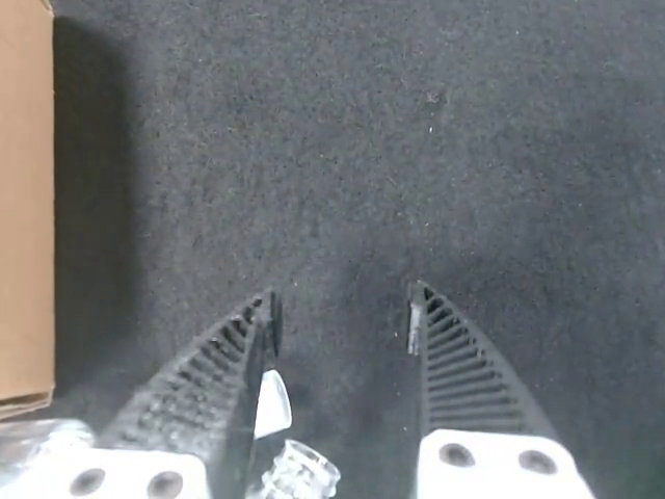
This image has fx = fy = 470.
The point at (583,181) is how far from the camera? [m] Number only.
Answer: 0.183
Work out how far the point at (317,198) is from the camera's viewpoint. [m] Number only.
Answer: 0.181
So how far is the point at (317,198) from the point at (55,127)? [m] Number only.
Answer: 0.107
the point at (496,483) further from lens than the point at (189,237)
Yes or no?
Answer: no
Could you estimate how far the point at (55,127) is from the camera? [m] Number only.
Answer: 0.187
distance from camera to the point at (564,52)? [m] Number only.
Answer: 0.196
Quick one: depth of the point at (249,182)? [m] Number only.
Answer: 0.183
